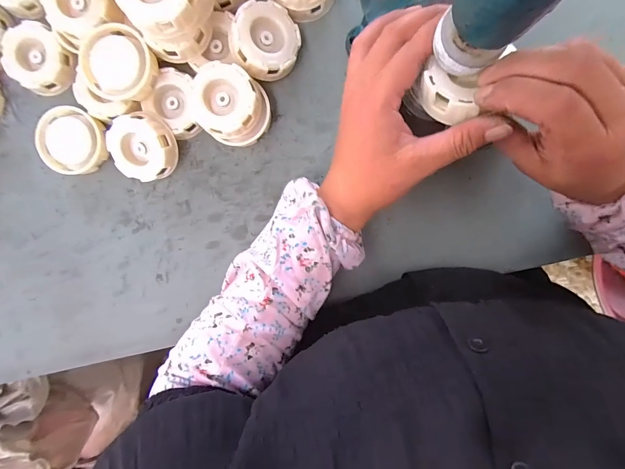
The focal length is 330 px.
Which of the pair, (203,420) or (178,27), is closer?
(203,420)

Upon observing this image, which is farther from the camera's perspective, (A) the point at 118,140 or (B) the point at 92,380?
(B) the point at 92,380

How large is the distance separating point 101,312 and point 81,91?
8.68 inches

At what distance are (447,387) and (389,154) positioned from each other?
14.9 cm

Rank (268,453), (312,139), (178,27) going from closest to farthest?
1. (268,453)
2. (178,27)
3. (312,139)

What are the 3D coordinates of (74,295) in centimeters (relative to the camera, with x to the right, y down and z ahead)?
(-25.2, 6.5, 35.3)

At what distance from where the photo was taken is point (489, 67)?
208mm

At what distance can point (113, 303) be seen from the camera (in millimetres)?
350

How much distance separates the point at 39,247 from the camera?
1.152 feet

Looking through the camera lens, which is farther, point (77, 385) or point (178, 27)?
point (77, 385)

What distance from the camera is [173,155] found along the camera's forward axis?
318 mm

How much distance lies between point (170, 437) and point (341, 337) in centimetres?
13.1

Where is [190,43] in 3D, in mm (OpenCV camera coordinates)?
(-107, -168, 293)

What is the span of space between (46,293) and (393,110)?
388 millimetres

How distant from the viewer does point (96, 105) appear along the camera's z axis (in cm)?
32.1

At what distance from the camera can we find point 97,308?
13.80 inches

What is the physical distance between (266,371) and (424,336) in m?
0.134

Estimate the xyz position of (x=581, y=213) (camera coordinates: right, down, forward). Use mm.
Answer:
(206, -16, 255)

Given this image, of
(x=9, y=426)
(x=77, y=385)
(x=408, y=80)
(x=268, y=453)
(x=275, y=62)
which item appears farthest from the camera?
(x=77, y=385)

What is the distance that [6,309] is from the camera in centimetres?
35.6

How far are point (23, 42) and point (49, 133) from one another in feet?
0.291

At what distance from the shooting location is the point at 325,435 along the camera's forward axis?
18.4 cm

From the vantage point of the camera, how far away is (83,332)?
0.354 m
